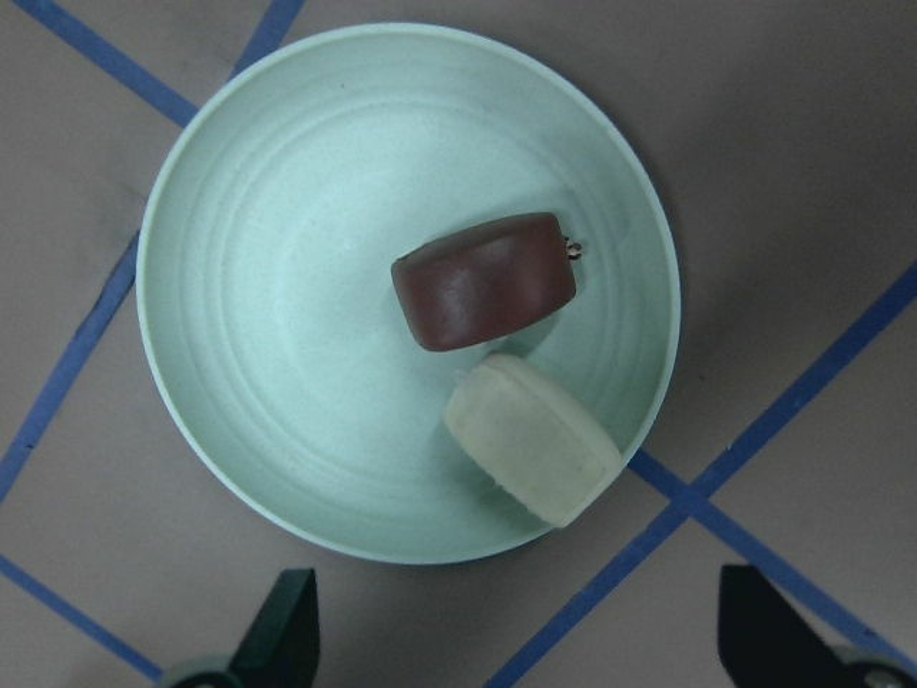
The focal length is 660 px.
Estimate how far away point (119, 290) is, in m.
0.274
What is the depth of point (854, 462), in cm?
26.0
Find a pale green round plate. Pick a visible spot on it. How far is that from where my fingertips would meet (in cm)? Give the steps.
Where the fingertips would meet: pixel (513, 584), depth ≈ 16.0 cm
Pale green round plate: pixel (257, 360), depth ≈ 26.8 cm
Forward = object depth - fingertip depth = 26.8 - 16.0 = 10.8 cm
Right of the fingertips ≈ -9.6 cm
Down from the fingertips ≈ -5.1 cm
Straight-line distance = √(forward² + right² + down²) = √(10.8² + (-9.6)² + (-5.1)²) = 15.3 cm
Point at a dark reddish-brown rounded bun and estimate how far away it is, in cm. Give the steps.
Pixel: (485, 281)
Edge pixels: (403, 310), (580, 251)
Apparent span = √((580 - 403)² + (310 - 251)²) = 187 px
Real span ≈ 6.7 cm
Distance from the camera = focal length · real span / apparent span = 660 · 6.7 / 187 = 23.6 cm
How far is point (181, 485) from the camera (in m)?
0.296
